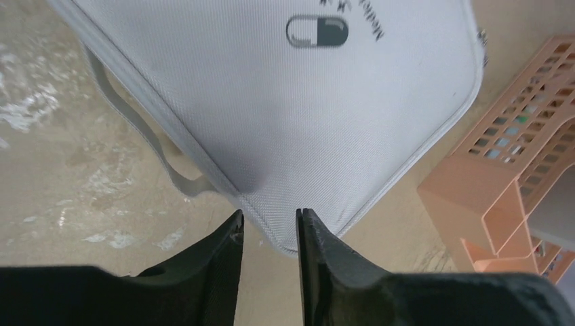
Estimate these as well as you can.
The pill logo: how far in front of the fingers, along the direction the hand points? about 8.4 cm
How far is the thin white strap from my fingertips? about 13.5 cm
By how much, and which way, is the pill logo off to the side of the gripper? 1.9 cm right
